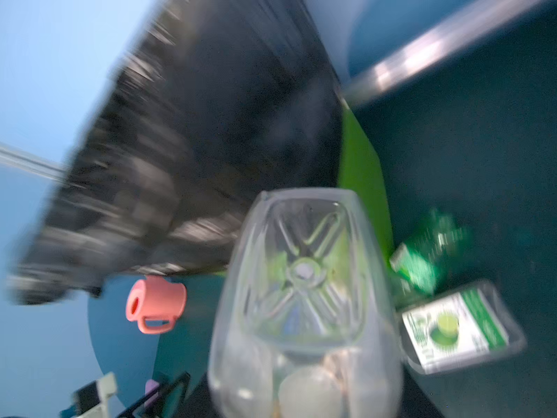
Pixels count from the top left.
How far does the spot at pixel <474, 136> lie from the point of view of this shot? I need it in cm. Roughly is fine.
Approx. 34 cm.

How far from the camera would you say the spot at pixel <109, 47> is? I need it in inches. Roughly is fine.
Approx. 16 in.

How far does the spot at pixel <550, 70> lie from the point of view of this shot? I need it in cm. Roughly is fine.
Approx. 29 cm.

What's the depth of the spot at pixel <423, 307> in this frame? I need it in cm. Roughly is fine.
Approx. 29 cm.

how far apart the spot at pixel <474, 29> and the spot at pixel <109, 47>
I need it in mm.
Approx. 598 mm.

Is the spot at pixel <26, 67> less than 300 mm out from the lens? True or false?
False.

